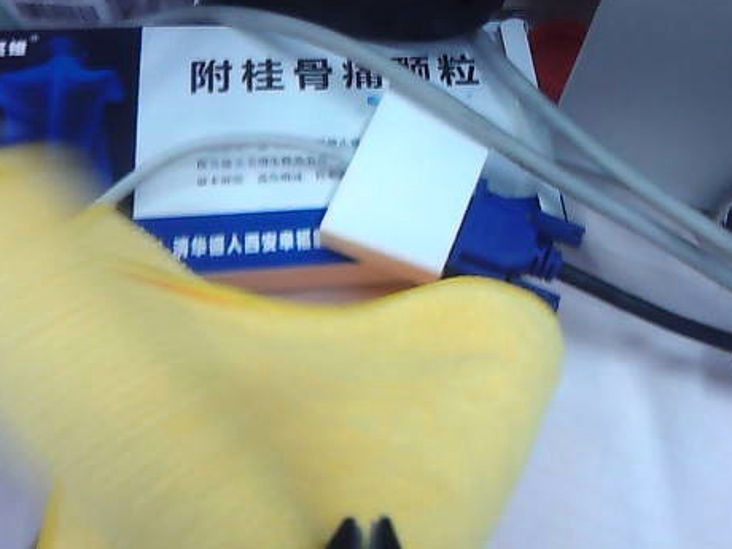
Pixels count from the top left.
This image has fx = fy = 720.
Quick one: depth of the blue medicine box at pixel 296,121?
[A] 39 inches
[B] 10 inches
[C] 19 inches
[B]
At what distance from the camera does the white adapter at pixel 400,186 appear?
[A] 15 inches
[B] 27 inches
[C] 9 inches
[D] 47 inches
[C]
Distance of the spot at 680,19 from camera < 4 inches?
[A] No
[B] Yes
[A]
